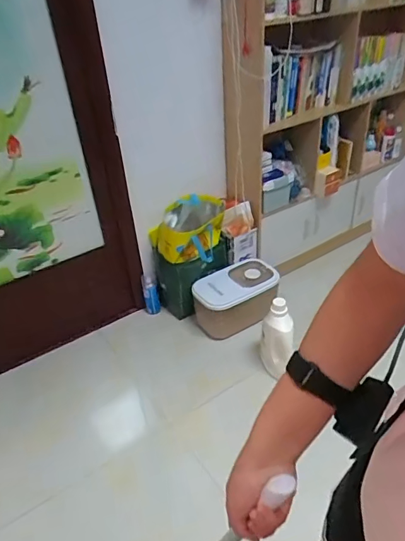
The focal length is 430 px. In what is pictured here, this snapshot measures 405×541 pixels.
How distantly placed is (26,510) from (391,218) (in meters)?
1.541

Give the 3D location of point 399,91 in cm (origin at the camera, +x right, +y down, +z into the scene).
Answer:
(91.3, -83.0, 203.8)

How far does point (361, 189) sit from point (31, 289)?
1.600m

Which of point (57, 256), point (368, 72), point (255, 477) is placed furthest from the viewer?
point (368, 72)

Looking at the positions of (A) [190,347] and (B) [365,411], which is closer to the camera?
(B) [365,411]

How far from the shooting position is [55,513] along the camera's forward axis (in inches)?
58.02

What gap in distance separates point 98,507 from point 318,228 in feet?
5.021

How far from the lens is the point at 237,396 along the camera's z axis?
1.603 m

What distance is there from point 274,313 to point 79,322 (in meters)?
0.857

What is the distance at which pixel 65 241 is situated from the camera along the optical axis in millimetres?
1680

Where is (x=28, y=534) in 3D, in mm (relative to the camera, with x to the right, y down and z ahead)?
(-587, 887, 1440)

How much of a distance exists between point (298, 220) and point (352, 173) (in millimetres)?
362

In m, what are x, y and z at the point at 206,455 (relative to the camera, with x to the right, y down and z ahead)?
(0.016, 0.701, 1.620)

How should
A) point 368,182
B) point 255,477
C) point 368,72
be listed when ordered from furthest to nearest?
point 368,182 > point 368,72 > point 255,477

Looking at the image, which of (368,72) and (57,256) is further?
(368,72)

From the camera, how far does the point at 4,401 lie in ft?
5.573

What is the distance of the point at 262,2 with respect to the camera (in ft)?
4.858

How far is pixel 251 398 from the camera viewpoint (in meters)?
1.616

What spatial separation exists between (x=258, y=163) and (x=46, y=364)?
47.66 inches

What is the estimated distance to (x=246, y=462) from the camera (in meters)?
0.436

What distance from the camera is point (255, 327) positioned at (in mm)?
1975

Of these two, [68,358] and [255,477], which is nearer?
[255,477]

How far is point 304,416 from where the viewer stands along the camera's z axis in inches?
17.10
